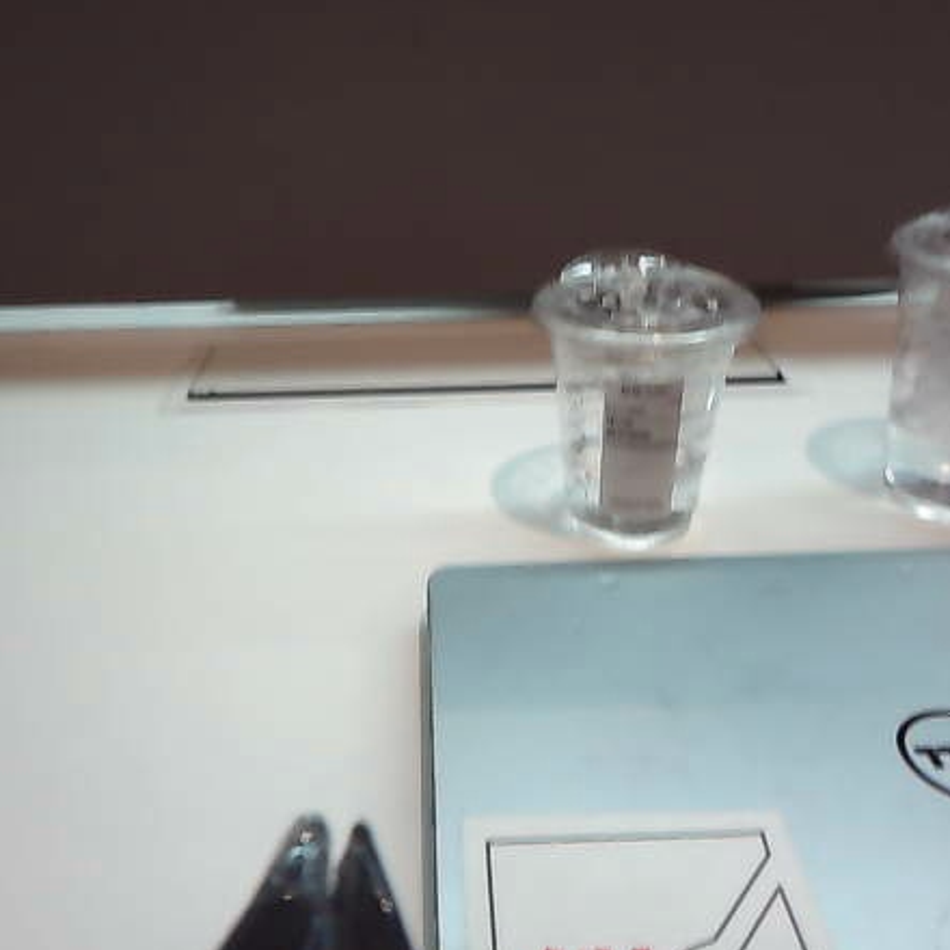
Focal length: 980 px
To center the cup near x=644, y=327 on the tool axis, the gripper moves 94 mm right and 66 mm down.
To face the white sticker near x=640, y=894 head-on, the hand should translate 64 mm right and 148 mm down.
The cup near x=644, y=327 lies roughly 335 mm from the fingertips.
